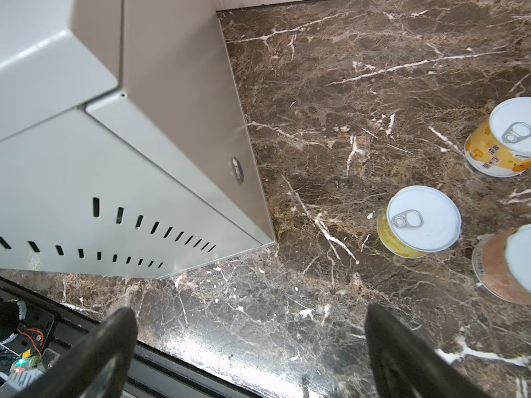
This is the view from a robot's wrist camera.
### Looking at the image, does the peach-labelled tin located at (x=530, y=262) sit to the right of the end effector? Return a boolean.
True

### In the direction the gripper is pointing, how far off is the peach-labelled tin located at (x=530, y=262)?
11.7 cm.

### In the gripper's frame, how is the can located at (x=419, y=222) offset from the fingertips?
Right: 20.4 cm, down: 7.9 cm, forward: 16.9 cm.

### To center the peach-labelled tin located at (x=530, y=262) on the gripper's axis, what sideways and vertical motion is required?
Right: 28.8 cm, down: 8.9 cm.

